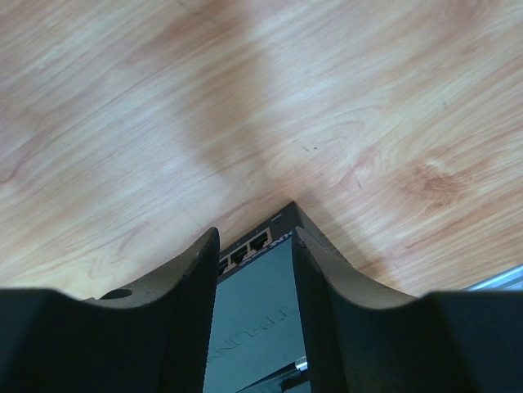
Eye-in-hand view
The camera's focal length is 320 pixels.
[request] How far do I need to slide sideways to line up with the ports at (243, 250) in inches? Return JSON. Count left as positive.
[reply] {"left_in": 0.3}
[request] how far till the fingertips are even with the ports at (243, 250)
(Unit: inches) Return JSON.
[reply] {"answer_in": 0.5}
